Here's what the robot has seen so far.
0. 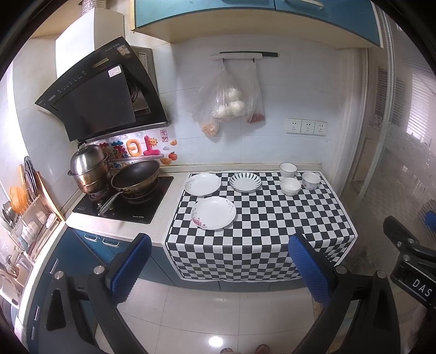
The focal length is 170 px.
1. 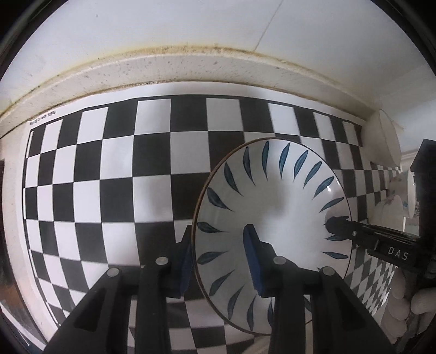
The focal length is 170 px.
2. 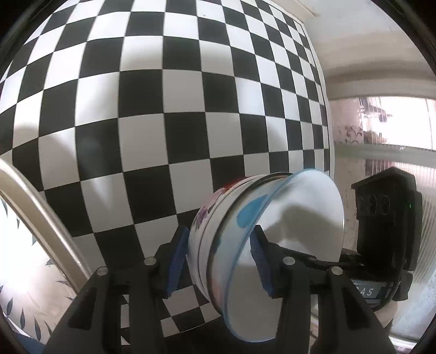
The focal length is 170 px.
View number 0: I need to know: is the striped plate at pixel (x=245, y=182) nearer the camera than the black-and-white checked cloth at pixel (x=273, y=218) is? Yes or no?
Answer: No.
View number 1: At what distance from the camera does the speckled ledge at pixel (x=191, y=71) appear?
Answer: It's about 18.6 centimetres away.
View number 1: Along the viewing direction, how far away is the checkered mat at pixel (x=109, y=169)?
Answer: Its depth is about 16.4 centimetres.
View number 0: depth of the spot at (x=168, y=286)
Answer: I'd estimate 125.6 centimetres.
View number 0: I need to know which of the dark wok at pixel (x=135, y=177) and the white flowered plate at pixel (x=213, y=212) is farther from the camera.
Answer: The dark wok is more distant.
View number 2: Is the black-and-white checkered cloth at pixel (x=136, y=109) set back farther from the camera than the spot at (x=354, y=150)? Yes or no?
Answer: No.
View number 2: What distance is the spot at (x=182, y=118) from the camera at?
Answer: 14.8 centimetres from the camera.
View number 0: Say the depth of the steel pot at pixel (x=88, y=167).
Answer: I'd say 84.4 centimetres.
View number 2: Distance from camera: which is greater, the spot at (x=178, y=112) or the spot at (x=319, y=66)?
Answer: The spot at (x=319, y=66) is further.
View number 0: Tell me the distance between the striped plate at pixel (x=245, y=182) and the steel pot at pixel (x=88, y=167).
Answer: 102.8 centimetres or so.
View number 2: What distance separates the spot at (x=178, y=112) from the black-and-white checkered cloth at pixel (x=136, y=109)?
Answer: It's about 4.0 centimetres.
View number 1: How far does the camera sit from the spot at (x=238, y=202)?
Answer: It's 15.0 centimetres away.
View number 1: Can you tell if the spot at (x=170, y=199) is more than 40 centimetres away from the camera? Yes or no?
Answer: No.
